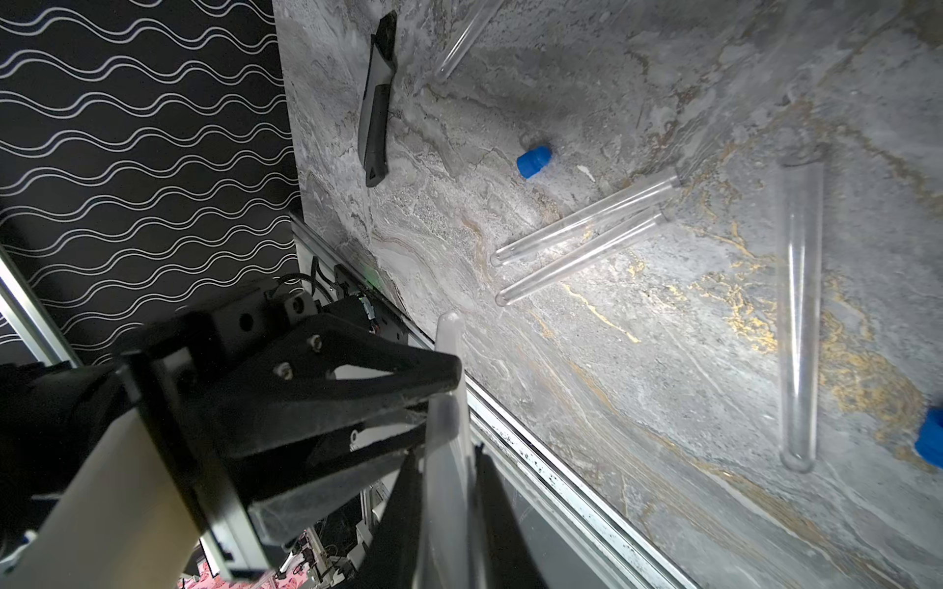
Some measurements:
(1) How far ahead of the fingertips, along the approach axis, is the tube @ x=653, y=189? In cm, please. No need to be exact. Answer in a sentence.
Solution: For the fingertips to be even with the tube @ x=653, y=189, the arm must advance 13 centimetres.
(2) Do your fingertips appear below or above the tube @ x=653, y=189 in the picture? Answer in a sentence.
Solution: The fingertips appear below the tube @ x=653, y=189 in the picture.
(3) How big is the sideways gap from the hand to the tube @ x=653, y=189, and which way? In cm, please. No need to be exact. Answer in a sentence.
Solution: The lateral shift required before the jaws line up with the tube @ x=653, y=189 is 11 centimetres to the right.
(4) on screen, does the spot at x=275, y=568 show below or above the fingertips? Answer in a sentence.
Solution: In the frame, the spot at x=275, y=568 is below the fingertips.
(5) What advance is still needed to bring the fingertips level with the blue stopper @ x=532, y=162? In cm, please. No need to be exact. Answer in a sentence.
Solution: The fingertips would come level with the blue stopper @ x=532, y=162 after a forward move of 18 centimetres.
